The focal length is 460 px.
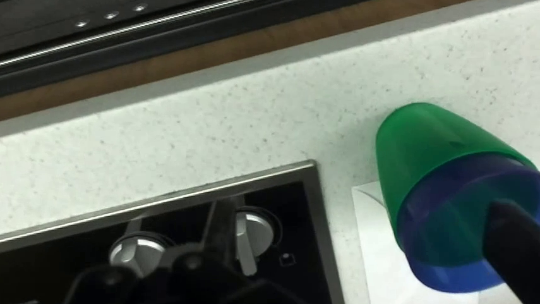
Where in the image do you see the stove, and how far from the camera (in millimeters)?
(14, 279), 335 millimeters

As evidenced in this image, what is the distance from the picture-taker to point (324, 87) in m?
0.279

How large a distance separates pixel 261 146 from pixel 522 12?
17.0 cm

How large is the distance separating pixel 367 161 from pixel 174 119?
13.0 cm

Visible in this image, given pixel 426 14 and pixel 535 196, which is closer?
pixel 535 196

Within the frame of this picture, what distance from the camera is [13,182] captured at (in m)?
0.298

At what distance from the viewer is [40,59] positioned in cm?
40.6

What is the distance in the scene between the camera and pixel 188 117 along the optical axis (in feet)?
0.927

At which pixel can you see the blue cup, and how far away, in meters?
[450,231], 0.229 meters

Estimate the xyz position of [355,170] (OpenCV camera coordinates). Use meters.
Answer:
(0.058, 0.013, 0.314)

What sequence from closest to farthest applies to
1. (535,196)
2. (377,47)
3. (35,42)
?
(535,196), (377,47), (35,42)

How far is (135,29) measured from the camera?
0.413m

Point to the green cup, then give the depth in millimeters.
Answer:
[427, 146], 235 millimeters

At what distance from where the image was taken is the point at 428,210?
211 mm

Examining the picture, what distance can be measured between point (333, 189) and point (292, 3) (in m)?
0.167

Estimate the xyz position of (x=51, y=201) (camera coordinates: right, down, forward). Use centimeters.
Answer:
(-14.5, 3.3, 30.8)

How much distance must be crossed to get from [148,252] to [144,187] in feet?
0.159

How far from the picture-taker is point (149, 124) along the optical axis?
28.3 cm

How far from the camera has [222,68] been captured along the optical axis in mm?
287
